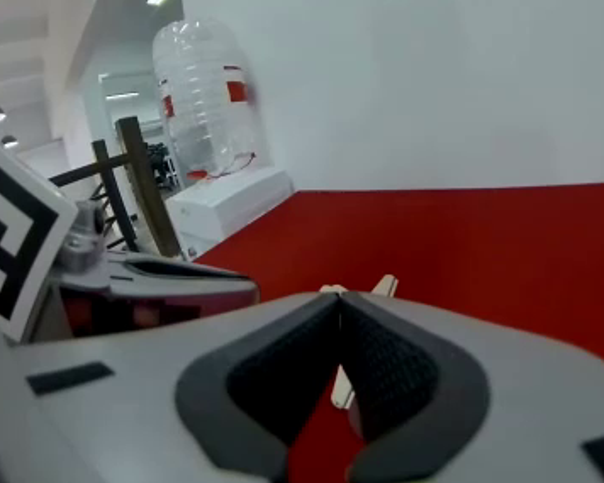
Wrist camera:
- depth separation the surface at <487, 24> to the surface at <401, 170> (mm): 285
- estimated depth of the surface at <151, 33> (mm): 3169
- point-to-point distance the surface at <487, 24>–the surface at <401, 170> (mm): 392
